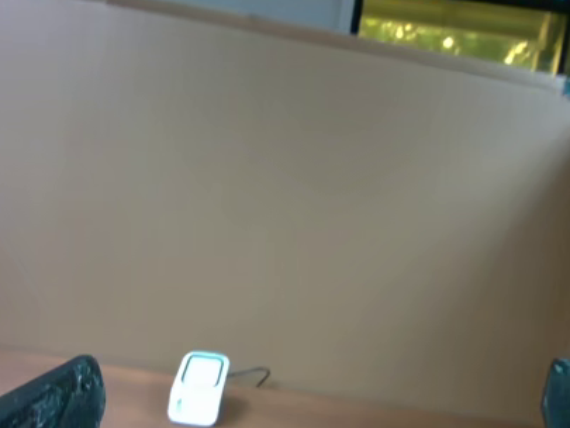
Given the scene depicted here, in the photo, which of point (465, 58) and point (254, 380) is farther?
point (254, 380)

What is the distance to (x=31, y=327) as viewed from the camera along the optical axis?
1.05 m

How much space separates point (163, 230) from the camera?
100.6 centimetres

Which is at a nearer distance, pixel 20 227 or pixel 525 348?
pixel 525 348

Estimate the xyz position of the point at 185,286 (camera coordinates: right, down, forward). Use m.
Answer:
(-0.215, 0.158, 1.016)

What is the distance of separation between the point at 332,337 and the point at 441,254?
298 mm

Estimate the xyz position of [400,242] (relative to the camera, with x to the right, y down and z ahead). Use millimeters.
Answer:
(249, 62, 967)

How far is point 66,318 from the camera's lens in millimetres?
1042

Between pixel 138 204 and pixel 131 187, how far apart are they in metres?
0.04

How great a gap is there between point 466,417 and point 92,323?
0.85m

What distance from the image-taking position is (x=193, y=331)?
3.363 ft

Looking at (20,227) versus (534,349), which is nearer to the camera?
(534,349)

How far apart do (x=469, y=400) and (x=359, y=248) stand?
1.394 feet

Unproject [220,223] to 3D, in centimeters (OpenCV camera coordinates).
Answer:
(-13.6, 1.9, 99.4)

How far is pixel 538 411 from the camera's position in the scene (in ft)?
3.20

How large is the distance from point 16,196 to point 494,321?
3.504 feet

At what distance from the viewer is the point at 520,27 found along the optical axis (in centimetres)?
242.3

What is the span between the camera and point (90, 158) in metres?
1.00

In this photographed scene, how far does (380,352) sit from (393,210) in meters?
0.32

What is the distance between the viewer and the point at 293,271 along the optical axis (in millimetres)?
993

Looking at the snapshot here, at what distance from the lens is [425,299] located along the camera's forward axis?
38.36 inches
